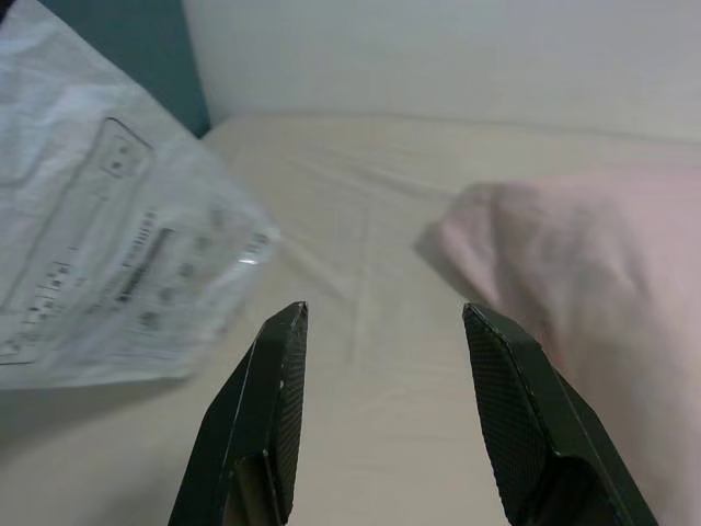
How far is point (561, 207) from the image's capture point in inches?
17.62

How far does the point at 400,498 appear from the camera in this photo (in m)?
0.384

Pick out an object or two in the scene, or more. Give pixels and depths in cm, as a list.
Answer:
- pillow (592,253): 39.9 cm
- bag (110,253): 27.8 cm

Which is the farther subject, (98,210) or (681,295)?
(681,295)

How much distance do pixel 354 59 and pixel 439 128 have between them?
0.686 feet

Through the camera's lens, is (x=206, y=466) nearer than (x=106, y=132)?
Yes

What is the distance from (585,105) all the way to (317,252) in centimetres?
58.6

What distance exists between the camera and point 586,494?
2.60 inches

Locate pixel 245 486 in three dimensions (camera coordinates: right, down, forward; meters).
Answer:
(-0.016, 0.034, 0.067)

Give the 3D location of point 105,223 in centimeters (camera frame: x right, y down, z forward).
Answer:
(-14.7, -2.3, 26.6)

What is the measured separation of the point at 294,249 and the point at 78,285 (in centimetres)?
38.4

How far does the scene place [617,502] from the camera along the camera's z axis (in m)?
0.061

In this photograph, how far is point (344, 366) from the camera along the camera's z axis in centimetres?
47.6

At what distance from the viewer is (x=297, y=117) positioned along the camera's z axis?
0.928 metres

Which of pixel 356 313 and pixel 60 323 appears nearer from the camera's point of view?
pixel 60 323

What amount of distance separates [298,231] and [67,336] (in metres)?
0.418

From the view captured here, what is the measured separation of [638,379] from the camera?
1.067ft

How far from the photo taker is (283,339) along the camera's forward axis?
0.289 feet
